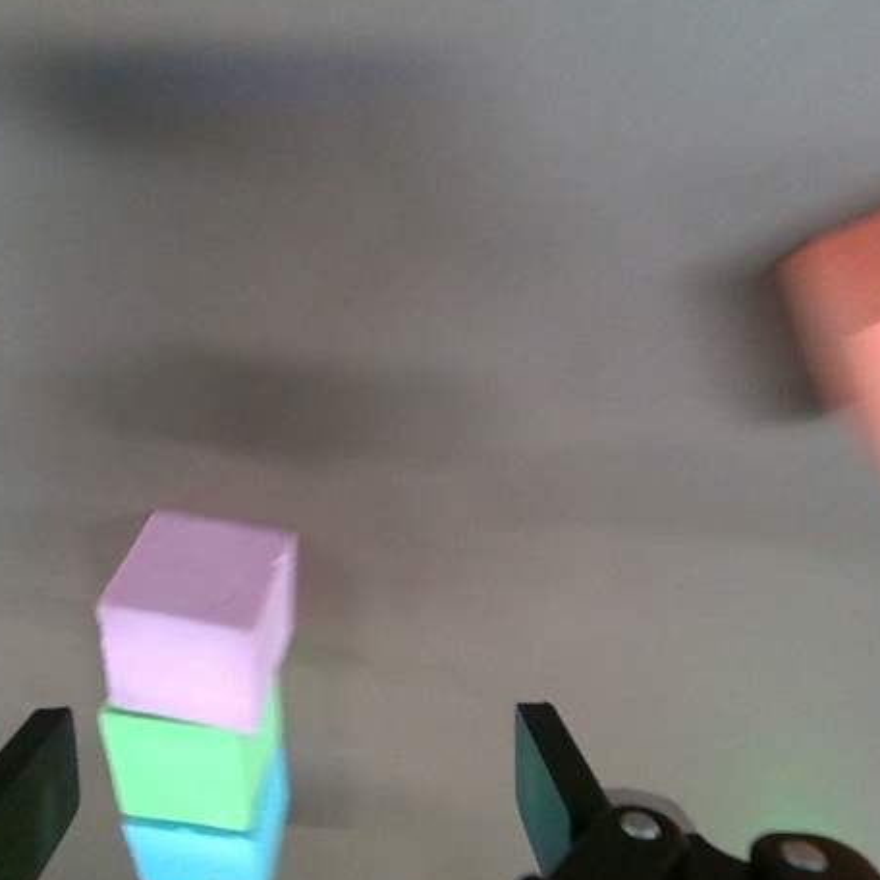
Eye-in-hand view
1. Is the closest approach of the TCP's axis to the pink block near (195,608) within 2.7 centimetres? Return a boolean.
False
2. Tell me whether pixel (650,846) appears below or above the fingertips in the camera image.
Below
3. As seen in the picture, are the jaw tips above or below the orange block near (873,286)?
Below
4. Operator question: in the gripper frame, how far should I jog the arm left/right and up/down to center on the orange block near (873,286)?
Right: 146 millimetres; up: 96 millimetres
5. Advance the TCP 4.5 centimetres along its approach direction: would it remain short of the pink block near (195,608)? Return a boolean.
True
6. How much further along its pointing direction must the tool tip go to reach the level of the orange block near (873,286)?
36 millimetres
